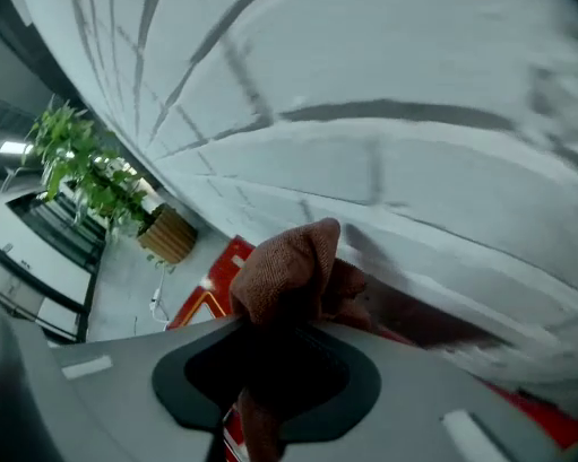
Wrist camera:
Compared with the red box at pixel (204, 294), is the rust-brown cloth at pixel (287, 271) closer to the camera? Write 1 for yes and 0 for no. 1
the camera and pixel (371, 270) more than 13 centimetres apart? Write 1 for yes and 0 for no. 1
